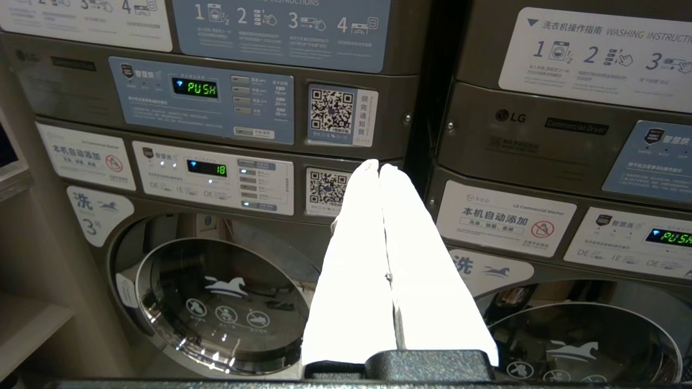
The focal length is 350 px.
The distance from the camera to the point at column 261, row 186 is 0.600 meters.
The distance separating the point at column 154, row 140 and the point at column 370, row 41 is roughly 0.376 meters.
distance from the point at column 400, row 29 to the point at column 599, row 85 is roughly 0.254 meters
